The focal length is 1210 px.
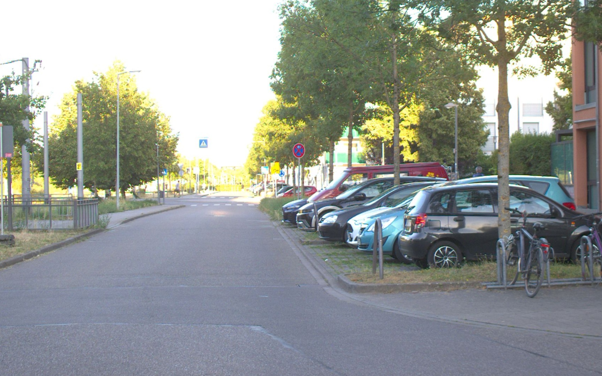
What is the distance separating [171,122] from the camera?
7769 cm

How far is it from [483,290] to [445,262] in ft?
9.35

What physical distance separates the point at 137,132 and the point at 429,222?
5833 cm

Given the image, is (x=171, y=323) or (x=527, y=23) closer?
(x=171, y=323)

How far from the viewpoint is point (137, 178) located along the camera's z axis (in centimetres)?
7864

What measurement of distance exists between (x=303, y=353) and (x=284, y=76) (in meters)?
40.1

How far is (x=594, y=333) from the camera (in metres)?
13.0

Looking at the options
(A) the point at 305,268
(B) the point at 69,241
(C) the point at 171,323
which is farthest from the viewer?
(B) the point at 69,241

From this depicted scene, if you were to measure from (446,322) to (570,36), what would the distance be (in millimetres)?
5325

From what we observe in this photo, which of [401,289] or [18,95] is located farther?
[18,95]

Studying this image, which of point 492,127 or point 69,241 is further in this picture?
point 492,127

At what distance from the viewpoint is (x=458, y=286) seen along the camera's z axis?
17.4 m

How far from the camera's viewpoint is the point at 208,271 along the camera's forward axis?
21.7 metres

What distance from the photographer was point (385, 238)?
894 inches

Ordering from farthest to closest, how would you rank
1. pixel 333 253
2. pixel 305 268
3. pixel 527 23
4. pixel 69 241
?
pixel 69 241 → pixel 333 253 → pixel 305 268 → pixel 527 23

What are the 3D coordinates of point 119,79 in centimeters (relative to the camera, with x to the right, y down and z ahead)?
(-1176, -697, 7819)

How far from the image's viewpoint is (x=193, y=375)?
32.5ft

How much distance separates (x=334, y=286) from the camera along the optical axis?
19.2 meters

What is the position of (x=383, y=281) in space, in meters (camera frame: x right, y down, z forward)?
(1.25, 1.41, 18.27)

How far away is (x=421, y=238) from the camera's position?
810 inches

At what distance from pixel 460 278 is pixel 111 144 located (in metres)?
59.5

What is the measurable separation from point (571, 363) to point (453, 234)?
9372 millimetres

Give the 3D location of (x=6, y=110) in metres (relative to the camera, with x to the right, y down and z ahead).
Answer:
(-7.59, -1.98, 31.12)
